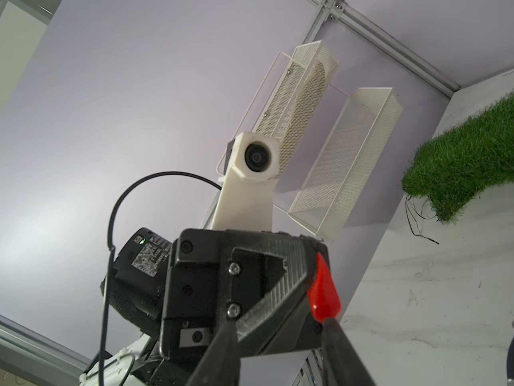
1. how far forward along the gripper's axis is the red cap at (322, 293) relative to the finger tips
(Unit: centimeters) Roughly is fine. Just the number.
1
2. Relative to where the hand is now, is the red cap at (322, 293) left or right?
right
